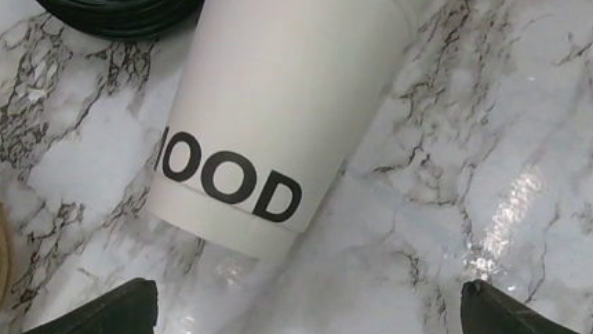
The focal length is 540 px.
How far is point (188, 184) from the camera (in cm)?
19.3
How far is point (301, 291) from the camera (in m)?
0.257
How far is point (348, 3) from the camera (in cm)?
18.8
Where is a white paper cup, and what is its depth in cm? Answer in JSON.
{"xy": [304, 33], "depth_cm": 18.7}
